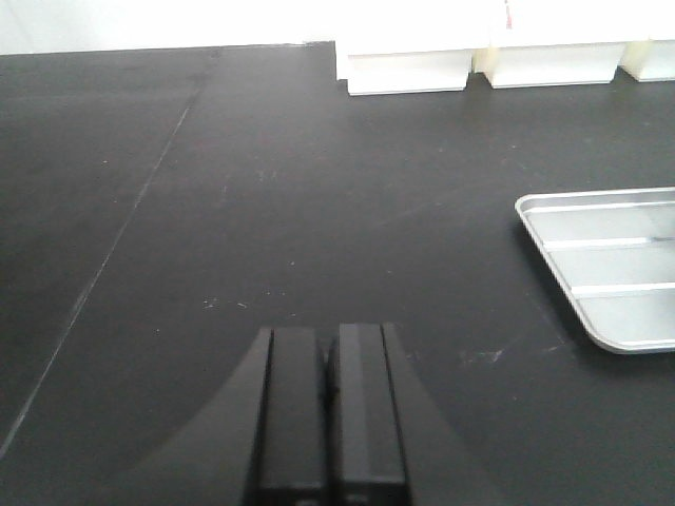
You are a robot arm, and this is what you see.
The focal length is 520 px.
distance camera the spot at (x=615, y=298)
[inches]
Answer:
The spot at (x=615, y=298) sits about 12.0 in away.
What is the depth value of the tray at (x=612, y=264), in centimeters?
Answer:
32.7 cm or so.
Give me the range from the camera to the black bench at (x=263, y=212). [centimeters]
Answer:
Close to 39.9 cm.
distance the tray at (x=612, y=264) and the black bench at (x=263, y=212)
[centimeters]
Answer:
Around 23.9 cm, point to point.
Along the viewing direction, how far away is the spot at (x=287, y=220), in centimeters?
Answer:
38.9 cm.
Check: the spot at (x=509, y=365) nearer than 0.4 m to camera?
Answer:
Yes
